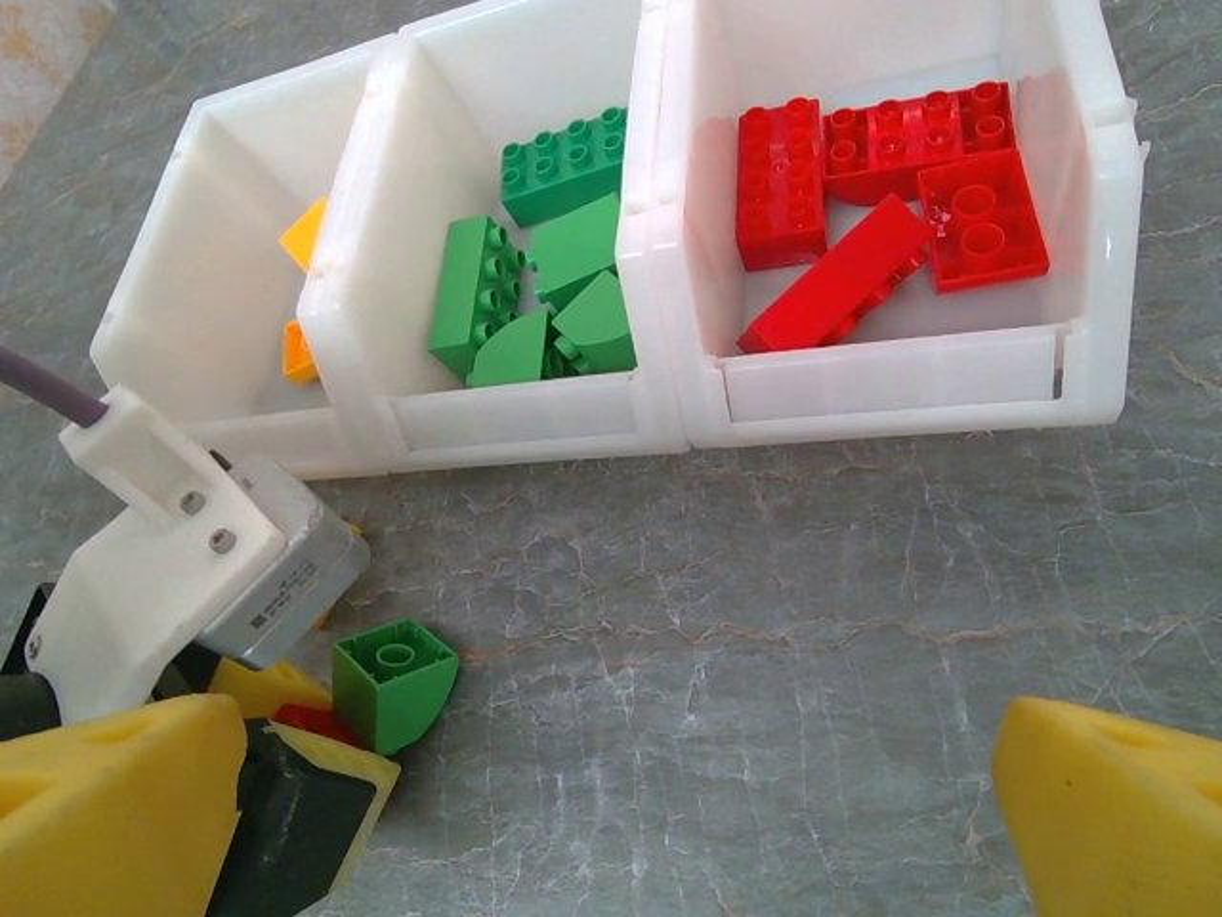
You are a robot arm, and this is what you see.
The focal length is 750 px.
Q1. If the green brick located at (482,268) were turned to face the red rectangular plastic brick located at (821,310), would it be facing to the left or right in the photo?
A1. right

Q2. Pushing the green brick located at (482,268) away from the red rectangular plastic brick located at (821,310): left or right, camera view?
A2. left

